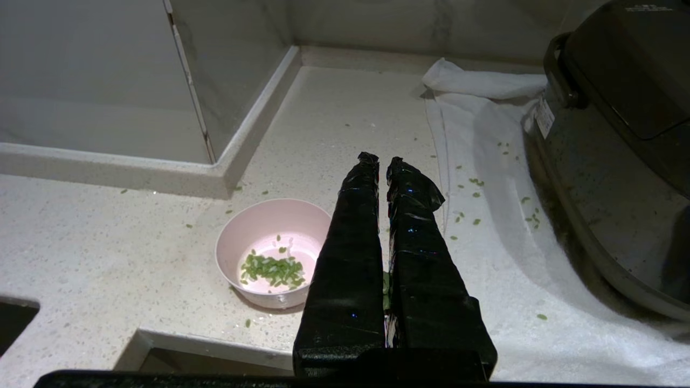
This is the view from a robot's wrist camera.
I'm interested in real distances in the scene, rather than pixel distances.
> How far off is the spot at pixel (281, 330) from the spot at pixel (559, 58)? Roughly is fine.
17 inches
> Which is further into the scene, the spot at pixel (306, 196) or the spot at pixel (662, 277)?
the spot at pixel (306, 196)
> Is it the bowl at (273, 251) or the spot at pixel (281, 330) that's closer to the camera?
the spot at pixel (281, 330)
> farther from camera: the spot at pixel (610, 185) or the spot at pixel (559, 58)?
the spot at pixel (559, 58)
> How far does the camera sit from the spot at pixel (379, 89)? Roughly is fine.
26 inches
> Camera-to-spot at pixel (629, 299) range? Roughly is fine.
14 inches
